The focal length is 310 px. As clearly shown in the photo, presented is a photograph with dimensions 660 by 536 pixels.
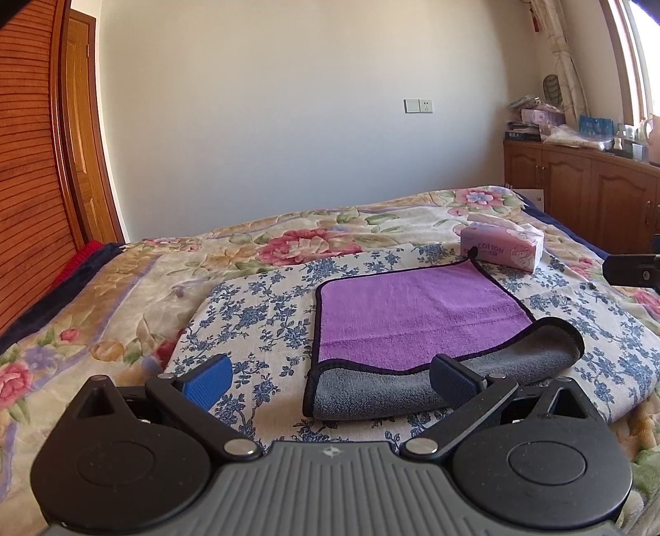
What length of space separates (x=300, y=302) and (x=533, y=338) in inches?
13.39

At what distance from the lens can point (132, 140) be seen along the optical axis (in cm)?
143.4

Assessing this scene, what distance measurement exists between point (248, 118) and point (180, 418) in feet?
5.83

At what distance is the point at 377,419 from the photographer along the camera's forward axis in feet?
0.85

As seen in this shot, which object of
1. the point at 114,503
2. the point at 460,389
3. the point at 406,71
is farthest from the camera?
the point at 406,71

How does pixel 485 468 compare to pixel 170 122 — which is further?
pixel 170 122

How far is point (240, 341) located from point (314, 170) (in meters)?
1.46

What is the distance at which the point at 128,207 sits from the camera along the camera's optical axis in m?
1.62

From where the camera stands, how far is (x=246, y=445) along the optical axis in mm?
60

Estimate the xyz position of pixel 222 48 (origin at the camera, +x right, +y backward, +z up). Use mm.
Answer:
(-629, -1269, 1343)

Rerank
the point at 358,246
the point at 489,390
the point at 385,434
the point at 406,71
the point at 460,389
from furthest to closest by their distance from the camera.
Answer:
the point at 406,71
the point at 358,246
the point at 385,434
the point at 460,389
the point at 489,390

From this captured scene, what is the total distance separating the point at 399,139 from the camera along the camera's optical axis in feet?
5.30

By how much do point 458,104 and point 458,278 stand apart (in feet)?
5.29

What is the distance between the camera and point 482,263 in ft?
1.75

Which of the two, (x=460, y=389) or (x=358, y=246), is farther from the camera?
(x=358, y=246)

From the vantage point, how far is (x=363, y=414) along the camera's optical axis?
0.25 m

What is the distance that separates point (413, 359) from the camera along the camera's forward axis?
32.3 centimetres

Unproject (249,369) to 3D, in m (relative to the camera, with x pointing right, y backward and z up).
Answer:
(-0.099, -0.346, -0.099)

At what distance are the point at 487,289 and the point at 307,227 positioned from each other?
1.952 ft

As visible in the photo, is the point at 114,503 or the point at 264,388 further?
the point at 264,388

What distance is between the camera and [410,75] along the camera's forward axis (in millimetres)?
1437

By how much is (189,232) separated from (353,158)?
109.1 cm

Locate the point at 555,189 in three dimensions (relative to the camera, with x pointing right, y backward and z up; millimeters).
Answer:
(1182, -1258, 514)
